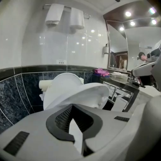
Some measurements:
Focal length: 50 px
<question>Distance of pixel (x=84, y=46) relative to pixel (x=90, y=42)? In cm, please. No need to be exact.</question>
<answer>11</answer>
<question>the depth at pixel (x=41, y=40)? In cm, please. No need to be exact.</question>
<answer>26</answer>
<question>how far apart pixel (x=69, y=71) and pixel (x=40, y=77)
In cm, please. No need to be exact.</question>
<answer>31</answer>
<question>At what distance from the camera does pixel (x=90, y=42) appear? In cm, please. No need to be exact.</question>
<answer>51</answer>
